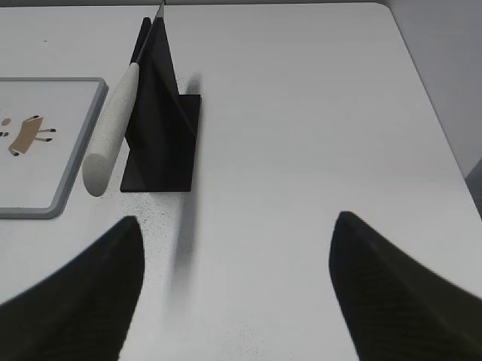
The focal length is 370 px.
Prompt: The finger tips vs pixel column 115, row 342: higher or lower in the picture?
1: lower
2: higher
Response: 2

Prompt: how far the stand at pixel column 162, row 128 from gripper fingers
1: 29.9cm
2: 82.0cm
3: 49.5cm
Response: 1

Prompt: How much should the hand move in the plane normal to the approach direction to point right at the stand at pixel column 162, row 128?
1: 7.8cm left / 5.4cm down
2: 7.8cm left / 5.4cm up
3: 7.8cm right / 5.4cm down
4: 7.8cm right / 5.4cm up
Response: 1

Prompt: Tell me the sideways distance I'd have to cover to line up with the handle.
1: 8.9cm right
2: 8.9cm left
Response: 2

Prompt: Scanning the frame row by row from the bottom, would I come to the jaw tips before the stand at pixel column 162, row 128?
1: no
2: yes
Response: 2

